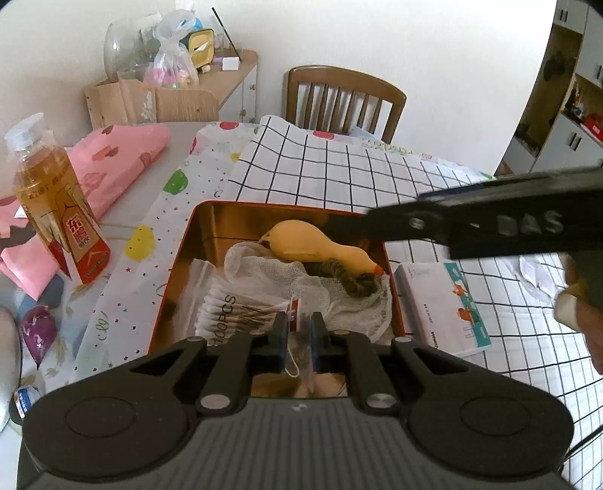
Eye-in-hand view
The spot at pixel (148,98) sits 0.461 metres from the camera.
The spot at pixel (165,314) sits 0.188 metres from the camera.
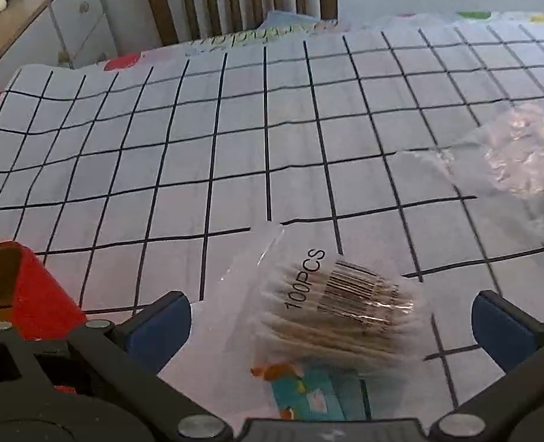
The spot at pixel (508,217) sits 0.233 metres from the camera.
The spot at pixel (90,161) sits 0.330 metres from the camera.
